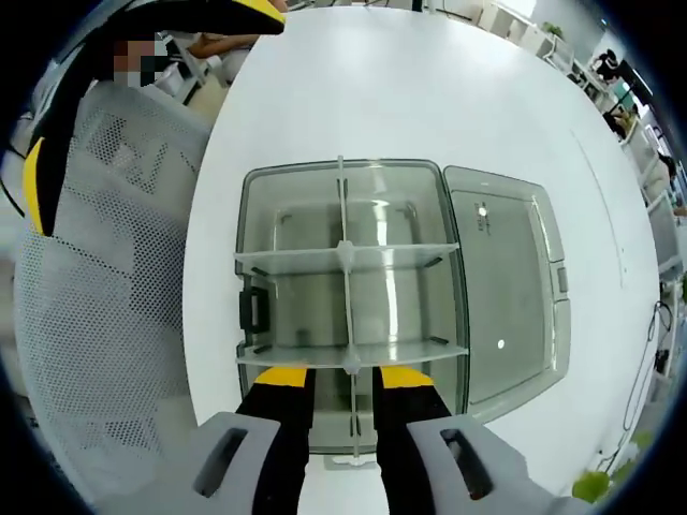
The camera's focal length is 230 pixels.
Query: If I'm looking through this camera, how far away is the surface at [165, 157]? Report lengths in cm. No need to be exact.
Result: approximately 16 centimeters
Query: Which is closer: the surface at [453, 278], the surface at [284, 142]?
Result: the surface at [453, 278]
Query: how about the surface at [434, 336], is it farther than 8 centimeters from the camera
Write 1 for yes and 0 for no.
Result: 1
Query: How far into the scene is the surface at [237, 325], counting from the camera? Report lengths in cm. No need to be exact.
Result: approximately 15 centimeters
